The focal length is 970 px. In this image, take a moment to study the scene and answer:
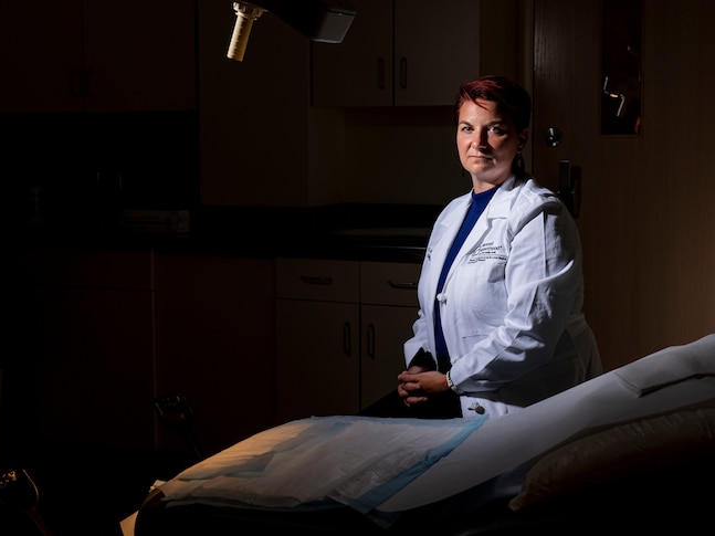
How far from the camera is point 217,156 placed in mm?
3670

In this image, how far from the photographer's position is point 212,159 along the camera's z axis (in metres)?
3.68

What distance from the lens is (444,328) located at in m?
2.14

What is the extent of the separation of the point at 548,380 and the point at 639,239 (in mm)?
1520

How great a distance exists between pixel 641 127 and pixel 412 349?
1558mm

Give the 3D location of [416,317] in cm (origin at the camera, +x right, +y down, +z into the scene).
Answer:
(19, 16, 312)

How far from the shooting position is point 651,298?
3.38 metres

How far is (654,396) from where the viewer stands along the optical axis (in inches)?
42.9

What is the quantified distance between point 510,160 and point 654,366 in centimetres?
101

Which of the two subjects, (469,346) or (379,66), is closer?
(469,346)

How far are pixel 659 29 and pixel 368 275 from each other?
1306 millimetres

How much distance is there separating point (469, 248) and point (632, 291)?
4.90 feet

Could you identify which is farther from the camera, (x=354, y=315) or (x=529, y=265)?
(x=354, y=315)

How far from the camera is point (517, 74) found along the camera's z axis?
11.7 ft

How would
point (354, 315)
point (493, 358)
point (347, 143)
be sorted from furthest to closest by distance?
point (347, 143)
point (354, 315)
point (493, 358)

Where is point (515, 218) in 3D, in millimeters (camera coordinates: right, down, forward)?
(326, -103, 1995)

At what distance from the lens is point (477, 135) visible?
2.06m

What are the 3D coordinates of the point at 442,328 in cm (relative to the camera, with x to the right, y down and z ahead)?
(19, 14, 216)

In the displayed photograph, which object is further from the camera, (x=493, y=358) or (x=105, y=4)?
(x=105, y=4)

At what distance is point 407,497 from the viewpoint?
3.53 ft

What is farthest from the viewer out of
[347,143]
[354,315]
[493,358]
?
[347,143]

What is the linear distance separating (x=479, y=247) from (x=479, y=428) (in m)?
0.83

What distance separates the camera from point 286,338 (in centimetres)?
337
